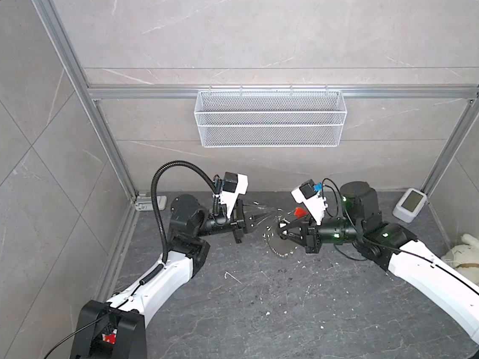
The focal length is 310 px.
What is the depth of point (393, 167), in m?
1.175
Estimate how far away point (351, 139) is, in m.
1.086
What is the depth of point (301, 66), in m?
0.893
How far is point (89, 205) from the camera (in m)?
0.978
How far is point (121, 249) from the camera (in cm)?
108.3
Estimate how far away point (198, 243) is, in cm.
65.5
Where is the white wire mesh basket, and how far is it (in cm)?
(221, 122), 96.3 cm
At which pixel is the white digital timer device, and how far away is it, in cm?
(407, 209), 112.4 cm
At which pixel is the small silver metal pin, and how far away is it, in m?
(226, 272), 1.002 m
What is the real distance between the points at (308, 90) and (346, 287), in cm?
61.3
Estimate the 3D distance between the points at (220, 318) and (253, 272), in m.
0.178
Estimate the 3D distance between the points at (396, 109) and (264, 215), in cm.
63.0
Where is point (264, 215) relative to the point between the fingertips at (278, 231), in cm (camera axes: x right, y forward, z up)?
-3.3, -2.5, 3.7
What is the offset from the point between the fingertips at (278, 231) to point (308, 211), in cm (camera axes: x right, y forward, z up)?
6.0, -7.2, 4.4
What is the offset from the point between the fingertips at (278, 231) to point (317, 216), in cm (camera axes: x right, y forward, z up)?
8.0, -6.9, 3.4
